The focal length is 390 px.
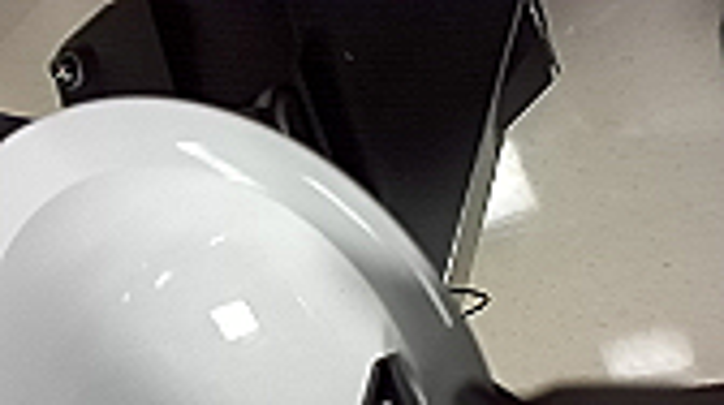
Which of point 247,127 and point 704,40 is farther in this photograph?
point 704,40

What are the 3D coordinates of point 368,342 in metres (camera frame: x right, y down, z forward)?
(0.002, 0.046, 0.129)

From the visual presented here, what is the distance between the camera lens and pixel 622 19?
576 millimetres

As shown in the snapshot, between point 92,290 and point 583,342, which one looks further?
point 583,342

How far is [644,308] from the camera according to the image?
0.652 m

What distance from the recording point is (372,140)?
41.1cm

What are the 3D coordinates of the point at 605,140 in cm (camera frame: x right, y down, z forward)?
(39.0, -10.0, 62.0)

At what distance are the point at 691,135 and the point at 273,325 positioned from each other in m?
0.705

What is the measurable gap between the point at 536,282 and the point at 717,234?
0.893 feet

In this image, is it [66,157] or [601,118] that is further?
[601,118]

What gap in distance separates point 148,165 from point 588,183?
26.78 inches

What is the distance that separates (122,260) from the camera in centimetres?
14.2

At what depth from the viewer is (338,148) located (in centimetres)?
42.5

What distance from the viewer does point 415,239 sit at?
1.319 feet

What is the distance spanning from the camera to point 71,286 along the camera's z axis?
0.466 ft

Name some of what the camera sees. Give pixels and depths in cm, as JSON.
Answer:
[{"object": "white bowl", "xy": [196, 282], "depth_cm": 14.4}]

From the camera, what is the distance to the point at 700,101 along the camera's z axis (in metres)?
0.572

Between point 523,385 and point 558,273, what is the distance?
234mm
